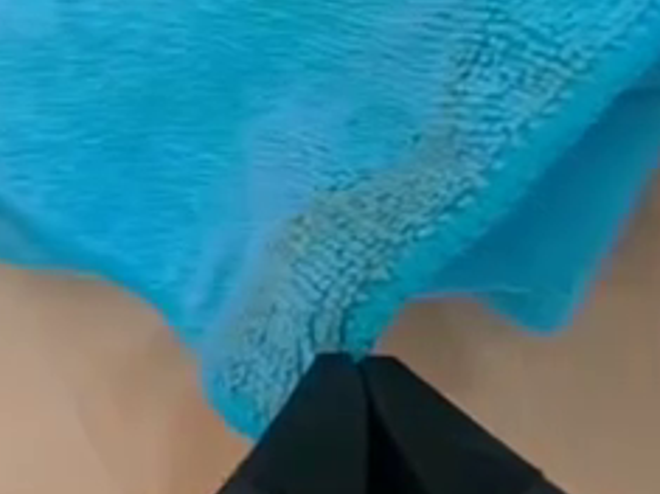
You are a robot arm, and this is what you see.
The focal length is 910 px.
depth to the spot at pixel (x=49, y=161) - 19 centimeters
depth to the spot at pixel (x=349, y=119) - 16 centimeters
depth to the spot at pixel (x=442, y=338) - 21 centimeters
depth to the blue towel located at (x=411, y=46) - 16 centimeters
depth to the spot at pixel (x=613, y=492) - 20 centimeters
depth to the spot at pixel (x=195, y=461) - 23 centimeters
